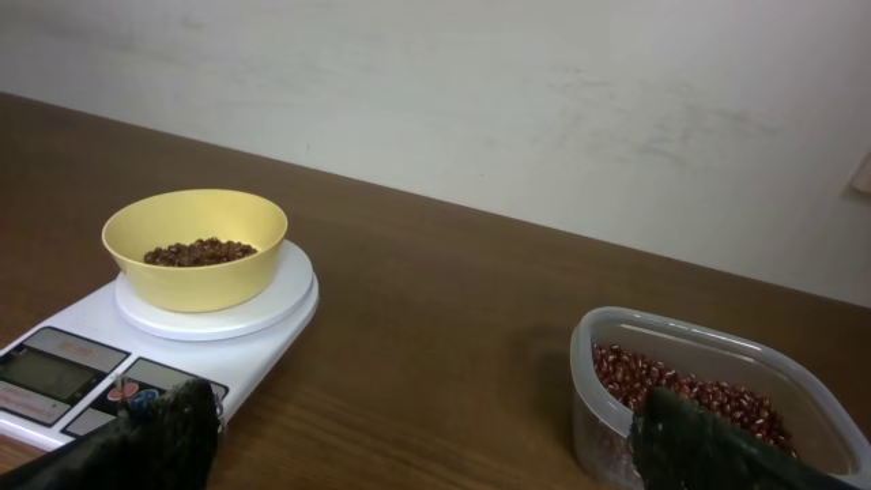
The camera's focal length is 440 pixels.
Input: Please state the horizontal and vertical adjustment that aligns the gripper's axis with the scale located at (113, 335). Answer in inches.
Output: The gripper should go 8.5 inches to the left and 4.2 inches down.
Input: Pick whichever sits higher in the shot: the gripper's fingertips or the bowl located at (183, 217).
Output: In the shot, the bowl located at (183, 217) appears higher than the gripper's fingertips.
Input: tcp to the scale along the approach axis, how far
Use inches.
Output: Around 6.7 inches to go.
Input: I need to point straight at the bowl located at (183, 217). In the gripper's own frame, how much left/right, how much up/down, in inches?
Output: In the tool frame, pointing the fingers straight at the bowl located at (183, 217) calls for a shift of 8.1 inches to the left and 2.3 inches down.
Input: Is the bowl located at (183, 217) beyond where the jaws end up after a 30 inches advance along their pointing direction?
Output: Nope
